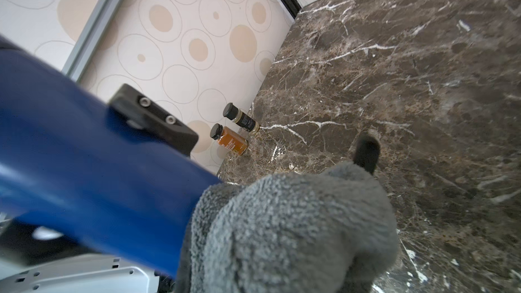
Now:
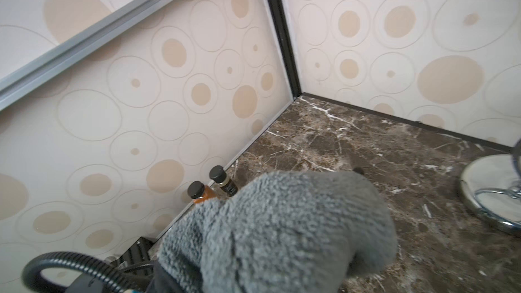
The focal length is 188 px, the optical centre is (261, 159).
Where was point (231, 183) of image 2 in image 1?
[246, 117]
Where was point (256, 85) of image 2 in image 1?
[248, 22]
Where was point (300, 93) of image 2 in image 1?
[299, 9]
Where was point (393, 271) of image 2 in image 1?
[423, 111]
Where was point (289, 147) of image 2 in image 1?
[295, 63]
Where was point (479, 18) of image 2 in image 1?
out of view
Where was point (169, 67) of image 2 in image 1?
[161, 34]
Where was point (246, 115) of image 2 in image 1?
[249, 58]
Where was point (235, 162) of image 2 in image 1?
[252, 105]
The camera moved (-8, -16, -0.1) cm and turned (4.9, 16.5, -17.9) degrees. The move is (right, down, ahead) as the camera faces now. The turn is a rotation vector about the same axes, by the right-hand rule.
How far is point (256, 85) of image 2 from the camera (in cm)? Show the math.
In image 1: (248, 22)
Lens distortion: small, but non-square pixels can throw off triangulation
Estimated depth: about 64.4 cm
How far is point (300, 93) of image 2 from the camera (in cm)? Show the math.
In image 1: (299, 9)
Lens distortion: small, but non-square pixels can throw off triangulation
Estimated depth: about 75.2 cm
